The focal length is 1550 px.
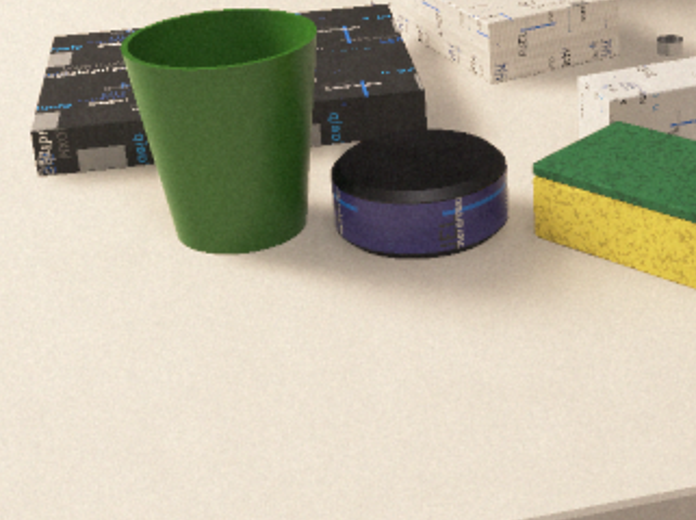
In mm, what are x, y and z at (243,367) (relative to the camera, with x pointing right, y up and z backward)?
(-43, -44, -648)

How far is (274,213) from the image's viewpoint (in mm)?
740

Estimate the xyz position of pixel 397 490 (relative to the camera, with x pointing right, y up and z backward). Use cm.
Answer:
(1.8, -8.2, -55.9)

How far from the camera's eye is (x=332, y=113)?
0.85 metres

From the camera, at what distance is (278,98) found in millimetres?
709

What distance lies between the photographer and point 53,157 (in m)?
0.85

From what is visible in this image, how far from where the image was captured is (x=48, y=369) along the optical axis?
2.170 feet

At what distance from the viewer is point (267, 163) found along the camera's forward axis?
723mm

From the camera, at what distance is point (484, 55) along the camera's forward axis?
0.93 m

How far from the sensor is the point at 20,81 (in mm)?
1002

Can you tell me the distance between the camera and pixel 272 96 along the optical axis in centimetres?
70.6

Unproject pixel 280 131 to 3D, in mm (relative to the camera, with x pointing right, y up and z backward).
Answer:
(-31, 60, -719)
